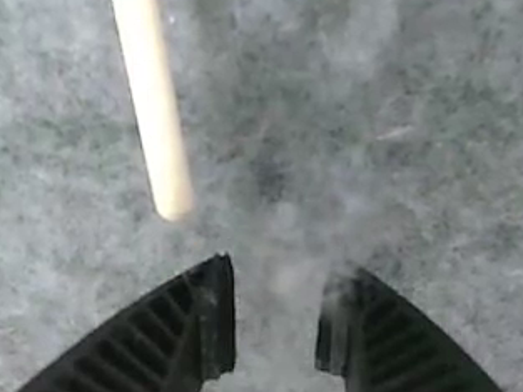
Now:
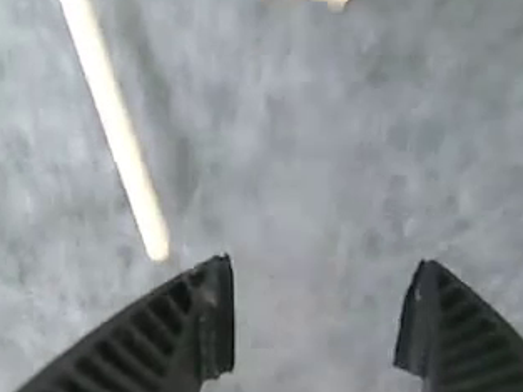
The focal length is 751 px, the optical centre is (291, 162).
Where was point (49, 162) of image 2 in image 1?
[34, 48]
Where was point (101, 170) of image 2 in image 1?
[114, 71]
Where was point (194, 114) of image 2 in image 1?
[274, 9]
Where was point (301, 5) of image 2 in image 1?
out of view
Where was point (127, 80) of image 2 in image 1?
out of view
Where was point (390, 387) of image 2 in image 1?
out of view
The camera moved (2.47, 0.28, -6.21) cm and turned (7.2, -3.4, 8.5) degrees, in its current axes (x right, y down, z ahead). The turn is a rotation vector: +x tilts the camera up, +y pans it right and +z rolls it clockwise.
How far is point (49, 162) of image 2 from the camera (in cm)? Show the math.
Same point in image 1: (34, 48)
Lens distortion: small
Without the rotation = (34, 48) rotated by (-7.2, 3.4, -8.5) degrees = (78, 179)
Disparity in x = 78 - 49 = 29 px
Pixels from centre = 78 - 291 = -213 px
Depth = (focal length · move right - pixels from centre · move ahead) / disparity = (751 · 2.47 - (-213) · (-6.21)) / 29 = (1854.97 - 1322.73) / 29 = 532.24 / 29 = 18.4 cm
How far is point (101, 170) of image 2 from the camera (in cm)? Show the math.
Same point in image 1: (114, 71)
Lens distortion: small
Without the rotation = (114, 71) rotated by (-7.2, 3.4, -8.5) degrees = (157, 189)
Disparity in x = 157 - 101 = 56 px
Pixels from centre = 157 - 291 = -134 px
Depth = (focal length · move right - pixels from centre · move ahead) / disparity = (751 · 2.47 - (-134) · (-6.21)) / 56 = (1854.97 - 832.14) / 56 = 1022.83 / 56 = 18.3 cm
